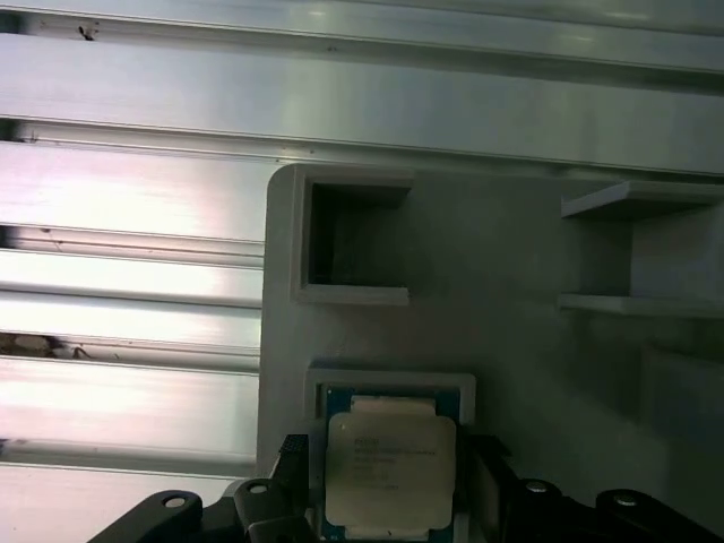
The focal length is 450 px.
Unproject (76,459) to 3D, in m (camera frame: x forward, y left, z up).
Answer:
(0.166, 0.107, -0.068)

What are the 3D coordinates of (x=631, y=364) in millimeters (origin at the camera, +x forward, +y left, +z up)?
(164, -100, -32)

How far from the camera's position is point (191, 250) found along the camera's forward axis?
16.7 cm

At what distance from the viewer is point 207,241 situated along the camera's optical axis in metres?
0.166

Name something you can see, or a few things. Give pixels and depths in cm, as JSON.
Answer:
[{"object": "cpu", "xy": [390, 464], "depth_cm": 14.6}]

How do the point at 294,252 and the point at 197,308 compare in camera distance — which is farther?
the point at 197,308

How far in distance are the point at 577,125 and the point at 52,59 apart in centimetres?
19.8

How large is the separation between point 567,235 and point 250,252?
116mm

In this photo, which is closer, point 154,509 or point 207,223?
point 154,509

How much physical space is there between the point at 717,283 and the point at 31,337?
0.759 feet

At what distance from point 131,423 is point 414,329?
0.364 ft

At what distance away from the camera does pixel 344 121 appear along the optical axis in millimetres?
167

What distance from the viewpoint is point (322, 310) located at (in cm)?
16.0

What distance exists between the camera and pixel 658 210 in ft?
0.461

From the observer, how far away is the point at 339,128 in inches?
6.56

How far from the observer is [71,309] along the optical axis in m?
0.166

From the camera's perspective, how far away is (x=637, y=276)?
0.158m

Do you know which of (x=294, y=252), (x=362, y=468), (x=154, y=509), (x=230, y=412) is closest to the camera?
(x=154, y=509)
